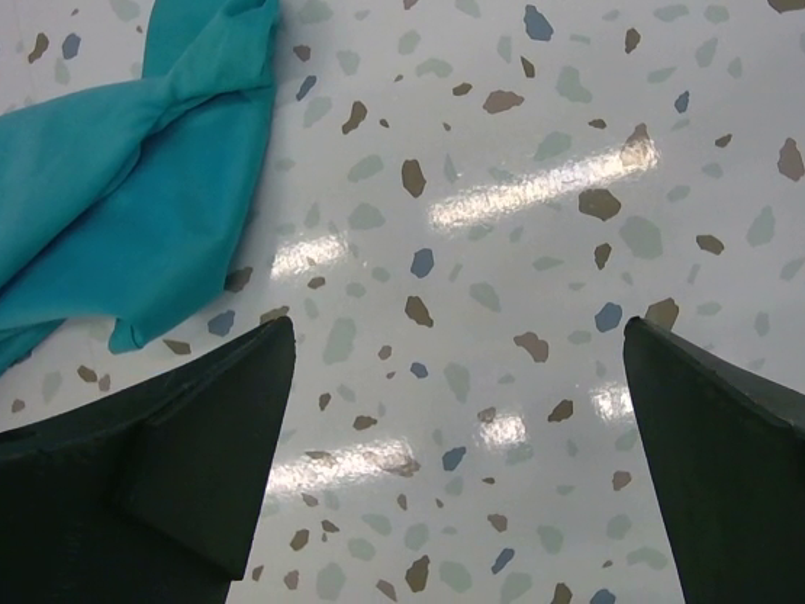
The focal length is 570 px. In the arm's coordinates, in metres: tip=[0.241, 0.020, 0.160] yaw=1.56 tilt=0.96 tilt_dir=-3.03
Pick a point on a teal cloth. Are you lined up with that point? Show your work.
Teal cloth: at (121, 183)
Going straight down, the gripper lands at: (510, 319)
Offset right in the image ≈ -0.209 m
Offset up in the image ≈ 0.072 m
Image right, in the arm's axes = (cos(yaw), sin(yaw)) = (cos(1.56), sin(1.56)) = (0.011, 1.000)
Image up, in the arm's axes = (-sin(yaw), cos(yaw)) = (-1.000, 0.011)
Move = offset right * image right + offset up * image up = -0.209 * (0.011, 1.000) + 0.072 * (-1.000, 0.011) = (-0.074, -0.208) m
Target = tip + move = (0.241, 0.020) + (-0.074, -0.208) = (0.167, -0.188) m
Distance to move = sqrt((-0.074)^2 + (-0.208)^2) = 0.221 m
Lined up (within 0.02 m)? 0.221 >= 0.02, so no
